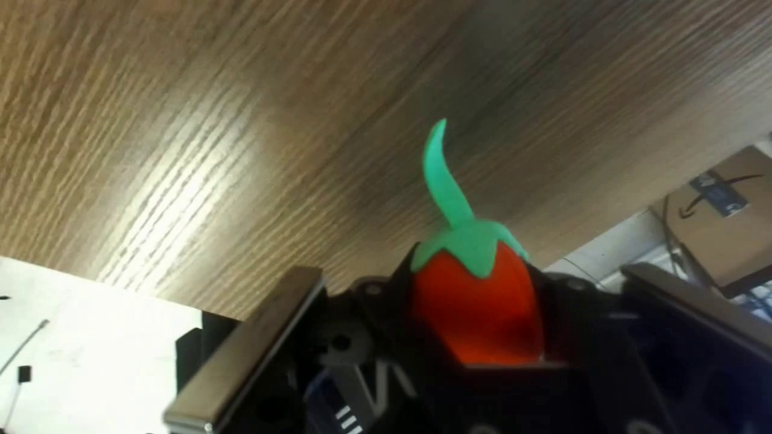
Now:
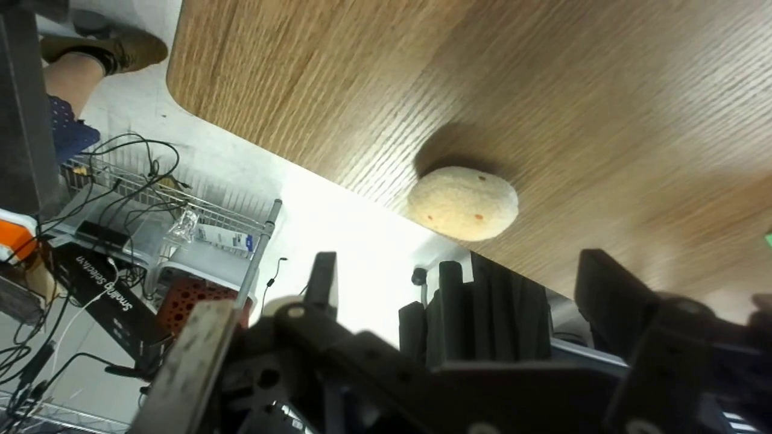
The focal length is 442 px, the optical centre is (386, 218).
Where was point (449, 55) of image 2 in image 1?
out of view
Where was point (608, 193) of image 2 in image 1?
[107, 101]
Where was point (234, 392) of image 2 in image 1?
on the gripper
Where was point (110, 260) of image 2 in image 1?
out of view
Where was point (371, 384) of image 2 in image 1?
on the gripper
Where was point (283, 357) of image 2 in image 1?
on the gripper
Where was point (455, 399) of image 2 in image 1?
on the gripper
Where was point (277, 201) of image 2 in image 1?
out of view
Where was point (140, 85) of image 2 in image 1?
out of view
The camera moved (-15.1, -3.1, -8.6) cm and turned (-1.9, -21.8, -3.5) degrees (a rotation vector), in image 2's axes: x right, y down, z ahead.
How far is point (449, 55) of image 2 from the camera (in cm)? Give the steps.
Same point in image 1: out of view, so can't triangulate
Depth: about 19.7 cm
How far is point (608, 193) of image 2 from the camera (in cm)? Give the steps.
Same point in image 1: (107, 101)
Lens distortion: small
Corrected for the turn = (107, 101) rotated by (1.9, 21.8, 3.5) degrees = (310, 93)
Shift in x = 310 - 608 = -298 px
Pixels from centre = 310 - 386 = -76 px
Depth = (focal length * move right - pixels from centre * move ahead) / shift = (442 * (-15.1) - (-76) * (-8.6)) / (-298) = (-6674.2 - 653.6) / (-298) = -7327.8 / (-298) = 24.6 cm
